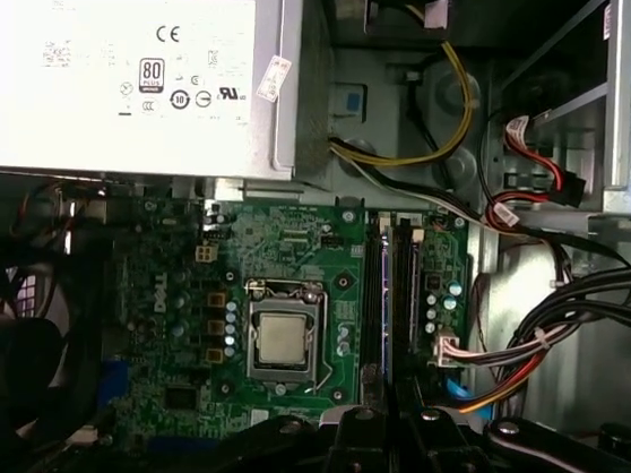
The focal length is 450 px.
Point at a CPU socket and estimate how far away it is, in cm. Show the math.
Location: (287, 326)
Edge pixels: (286, 281), (286, 385)
Apparent span = 385 − 281 = 104 px
Physical span ≈ 6.8 cm
Distance from the camera = focal length × physical span ÷ apparent span = 450 × 6.8 ÷ 104 = 29.4 cm
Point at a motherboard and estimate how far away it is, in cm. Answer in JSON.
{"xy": [240, 304], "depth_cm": 29.4}
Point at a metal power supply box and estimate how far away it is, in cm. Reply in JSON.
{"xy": [149, 60], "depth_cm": 15.4}
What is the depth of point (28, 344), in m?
0.198
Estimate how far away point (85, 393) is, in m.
0.236
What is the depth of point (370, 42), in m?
0.292
